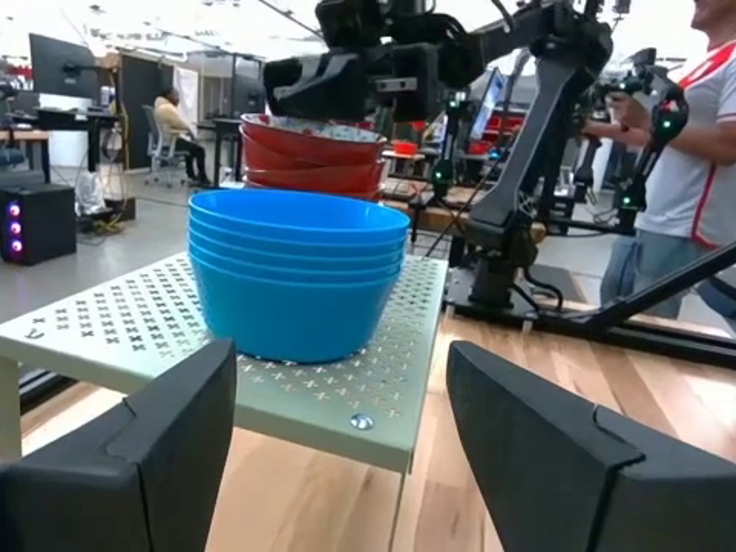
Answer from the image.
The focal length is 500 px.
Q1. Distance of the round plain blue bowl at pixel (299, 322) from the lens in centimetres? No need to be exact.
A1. ~24 centimeters

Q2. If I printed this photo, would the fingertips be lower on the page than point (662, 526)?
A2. no

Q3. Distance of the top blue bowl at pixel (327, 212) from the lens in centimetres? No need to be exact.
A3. ~31 centimeters

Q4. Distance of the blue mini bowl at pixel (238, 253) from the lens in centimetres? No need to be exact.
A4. ~22 centimeters

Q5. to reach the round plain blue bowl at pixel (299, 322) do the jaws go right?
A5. no

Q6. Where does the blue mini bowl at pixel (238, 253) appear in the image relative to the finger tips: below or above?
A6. above

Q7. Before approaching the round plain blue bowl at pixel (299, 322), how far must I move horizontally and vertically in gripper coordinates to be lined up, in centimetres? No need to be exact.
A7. left: 1 centimeter and down: 5 centimeters

